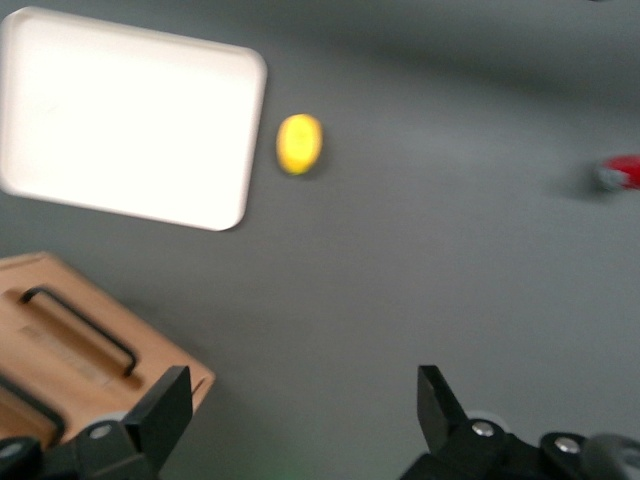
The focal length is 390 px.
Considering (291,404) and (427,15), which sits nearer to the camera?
(427,15)

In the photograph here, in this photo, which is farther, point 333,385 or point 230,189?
point 333,385

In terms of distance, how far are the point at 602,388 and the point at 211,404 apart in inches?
25.59

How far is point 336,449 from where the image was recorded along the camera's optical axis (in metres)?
0.652

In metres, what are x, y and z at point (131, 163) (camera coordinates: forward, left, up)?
(0.589, 0.297, 0.118)

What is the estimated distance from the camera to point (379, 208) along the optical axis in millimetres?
595

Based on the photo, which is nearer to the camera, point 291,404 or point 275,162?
point 275,162

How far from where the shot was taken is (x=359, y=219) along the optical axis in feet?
1.960

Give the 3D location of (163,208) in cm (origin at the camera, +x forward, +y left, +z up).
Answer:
(59.7, 25.1, 4.9)

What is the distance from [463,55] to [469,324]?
1.354 feet

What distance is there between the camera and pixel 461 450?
8.7 cm

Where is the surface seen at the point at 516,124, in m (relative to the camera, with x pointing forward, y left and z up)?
(0.575, -0.288, 0.174)

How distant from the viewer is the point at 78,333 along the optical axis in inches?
19.97

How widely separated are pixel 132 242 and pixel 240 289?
186mm

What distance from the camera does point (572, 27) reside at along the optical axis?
55.5 cm

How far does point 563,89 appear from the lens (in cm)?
56.7

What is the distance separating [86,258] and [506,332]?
685 mm

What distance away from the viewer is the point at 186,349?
63.1 cm

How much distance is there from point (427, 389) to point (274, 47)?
562 millimetres

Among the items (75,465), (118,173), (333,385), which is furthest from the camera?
(333,385)

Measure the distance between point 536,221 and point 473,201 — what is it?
0.342 ft

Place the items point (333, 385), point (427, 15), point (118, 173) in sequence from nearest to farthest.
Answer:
point (427, 15)
point (118, 173)
point (333, 385)

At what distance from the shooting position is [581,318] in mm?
614
